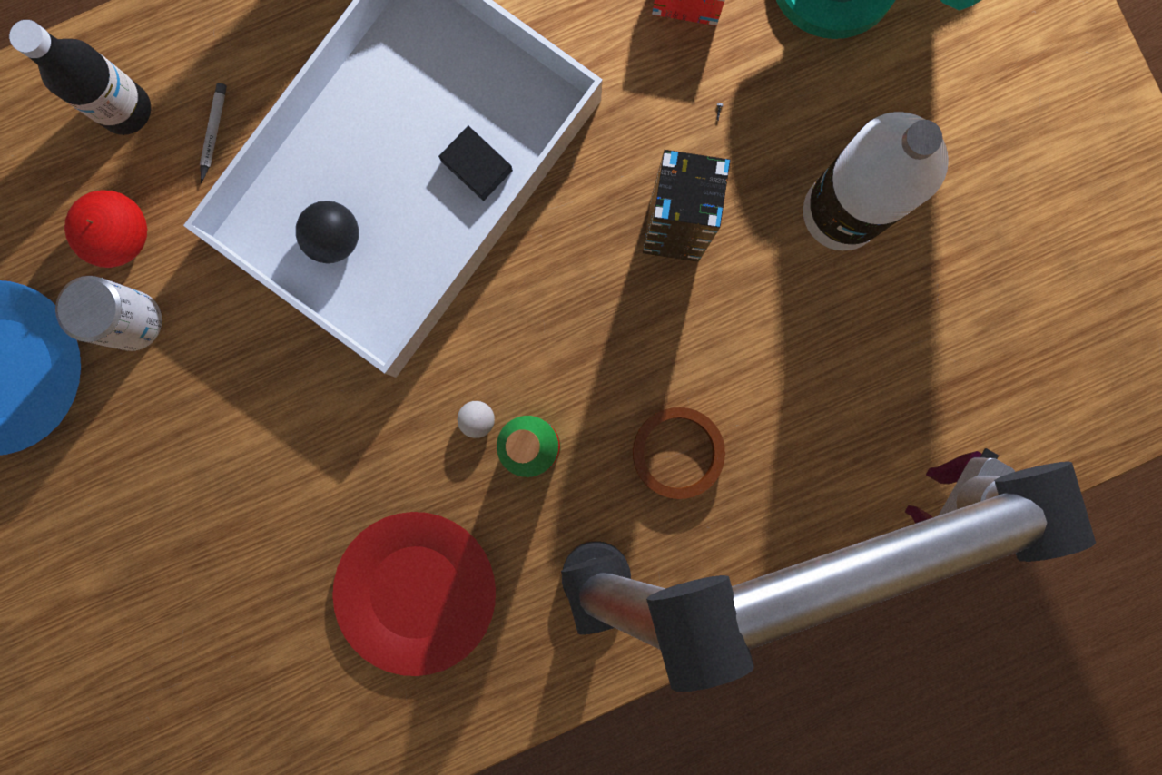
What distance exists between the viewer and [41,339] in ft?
4.241

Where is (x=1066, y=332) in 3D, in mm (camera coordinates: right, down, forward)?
(531, -60, 1296)

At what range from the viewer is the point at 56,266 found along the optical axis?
1.301 metres

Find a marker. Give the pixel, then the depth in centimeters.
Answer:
(212, 129), 129.7 centimeters

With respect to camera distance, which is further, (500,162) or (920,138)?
(500,162)

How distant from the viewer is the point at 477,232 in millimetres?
1299

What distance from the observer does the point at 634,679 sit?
1278mm

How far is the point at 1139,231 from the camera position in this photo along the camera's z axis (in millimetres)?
1301

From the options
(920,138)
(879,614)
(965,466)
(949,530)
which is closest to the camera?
(949,530)

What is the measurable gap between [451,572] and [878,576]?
59.3 centimetres

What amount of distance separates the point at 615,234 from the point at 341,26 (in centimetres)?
36.3

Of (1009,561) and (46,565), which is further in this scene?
(1009,561)

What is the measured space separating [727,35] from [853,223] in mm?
291

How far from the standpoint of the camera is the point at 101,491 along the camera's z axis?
128.8 centimetres

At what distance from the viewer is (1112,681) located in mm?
2150

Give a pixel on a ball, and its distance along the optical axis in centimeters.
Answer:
(476,419), 125.2 centimeters

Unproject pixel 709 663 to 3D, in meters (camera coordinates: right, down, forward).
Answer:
(0.081, 0.174, 0.748)

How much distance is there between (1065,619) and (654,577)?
47.42 inches

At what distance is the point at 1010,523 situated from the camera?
0.838 m
